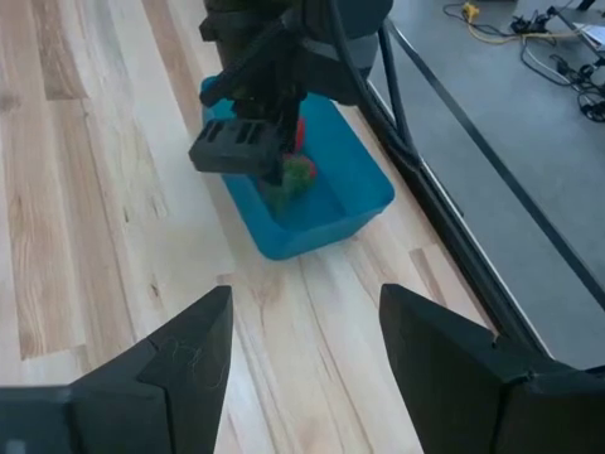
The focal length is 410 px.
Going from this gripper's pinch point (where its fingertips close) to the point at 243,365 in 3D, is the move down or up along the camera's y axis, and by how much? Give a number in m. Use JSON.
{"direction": "down", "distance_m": 0.090}

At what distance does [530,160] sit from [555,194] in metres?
0.204

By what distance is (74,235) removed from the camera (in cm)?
33.4

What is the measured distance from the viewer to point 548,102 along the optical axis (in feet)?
7.819

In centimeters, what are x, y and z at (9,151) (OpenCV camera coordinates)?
(-27.1, -6.9, 35.7)

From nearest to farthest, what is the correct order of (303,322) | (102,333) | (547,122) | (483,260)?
(102,333)
(303,322)
(483,260)
(547,122)

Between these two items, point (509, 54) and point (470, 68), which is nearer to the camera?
point (470, 68)

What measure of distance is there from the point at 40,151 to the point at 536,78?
9.096 feet

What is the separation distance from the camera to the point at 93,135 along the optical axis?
1.292ft

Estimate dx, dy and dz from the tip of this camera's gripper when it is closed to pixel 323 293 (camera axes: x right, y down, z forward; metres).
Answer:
(0.017, 0.041, 0.267)

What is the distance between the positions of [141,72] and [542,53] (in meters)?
2.914

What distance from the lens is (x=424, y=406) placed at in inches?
3.32

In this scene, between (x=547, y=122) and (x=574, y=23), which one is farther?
(x=574, y=23)

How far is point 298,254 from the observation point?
0.381 meters

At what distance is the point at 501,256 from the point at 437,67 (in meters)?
1.167

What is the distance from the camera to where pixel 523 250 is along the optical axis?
169.7 centimetres

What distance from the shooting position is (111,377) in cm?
5.7

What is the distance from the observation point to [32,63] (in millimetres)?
419

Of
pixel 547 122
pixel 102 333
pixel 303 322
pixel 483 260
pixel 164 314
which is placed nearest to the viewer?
pixel 102 333

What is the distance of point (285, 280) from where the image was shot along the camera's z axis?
1.219 ft

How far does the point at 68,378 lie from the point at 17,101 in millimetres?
286

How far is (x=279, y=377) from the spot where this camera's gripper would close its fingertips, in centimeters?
23.8

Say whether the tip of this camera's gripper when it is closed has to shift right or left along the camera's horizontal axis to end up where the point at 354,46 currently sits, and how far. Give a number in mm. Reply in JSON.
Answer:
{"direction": "right", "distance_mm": 32}

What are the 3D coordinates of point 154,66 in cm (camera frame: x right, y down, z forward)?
(-17.4, -18.9, 46.9)

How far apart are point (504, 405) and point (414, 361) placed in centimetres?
2.7

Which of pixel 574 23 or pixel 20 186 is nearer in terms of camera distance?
pixel 20 186

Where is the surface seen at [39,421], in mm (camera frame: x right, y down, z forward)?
(-23, 17, 33)
